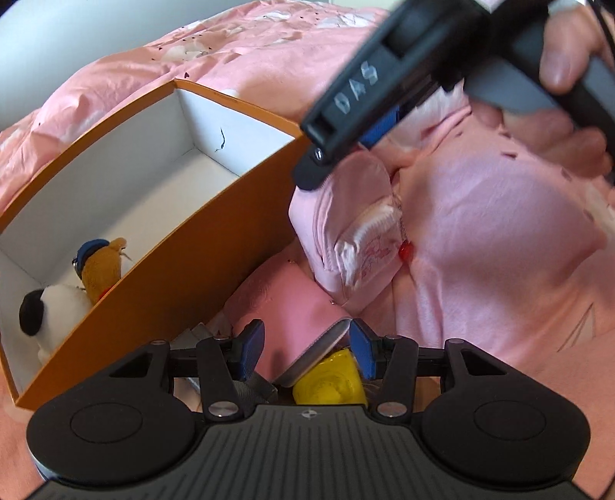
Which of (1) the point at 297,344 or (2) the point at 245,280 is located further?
(2) the point at 245,280

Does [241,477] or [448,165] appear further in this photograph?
[448,165]

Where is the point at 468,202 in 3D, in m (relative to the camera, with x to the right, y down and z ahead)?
(0.127, -0.045, 0.202)

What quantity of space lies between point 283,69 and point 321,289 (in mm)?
304

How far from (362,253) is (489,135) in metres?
0.173

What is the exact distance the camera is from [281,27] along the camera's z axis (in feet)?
2.139

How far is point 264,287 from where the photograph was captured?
0.219m

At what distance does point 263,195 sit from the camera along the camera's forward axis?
19.2cm

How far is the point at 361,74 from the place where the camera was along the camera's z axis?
7.8 cm

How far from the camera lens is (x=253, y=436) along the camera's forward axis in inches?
2.03

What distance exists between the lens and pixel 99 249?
0.203m

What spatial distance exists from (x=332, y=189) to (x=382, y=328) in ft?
0.387

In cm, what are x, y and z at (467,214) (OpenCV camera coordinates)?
(12.4, -3.5, 20.1)

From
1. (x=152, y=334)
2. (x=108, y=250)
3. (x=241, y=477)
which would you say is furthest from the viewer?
(x=108, y=250)

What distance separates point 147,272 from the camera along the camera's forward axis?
5.57 inches

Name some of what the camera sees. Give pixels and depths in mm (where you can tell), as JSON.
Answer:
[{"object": "pouch", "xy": [354, 231], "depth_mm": 175}, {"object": "flat pink case", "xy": [285, 308]}, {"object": "grey wall", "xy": [77, 46]}]

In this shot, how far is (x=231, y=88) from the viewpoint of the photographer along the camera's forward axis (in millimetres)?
339

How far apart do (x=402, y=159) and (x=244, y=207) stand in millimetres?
171
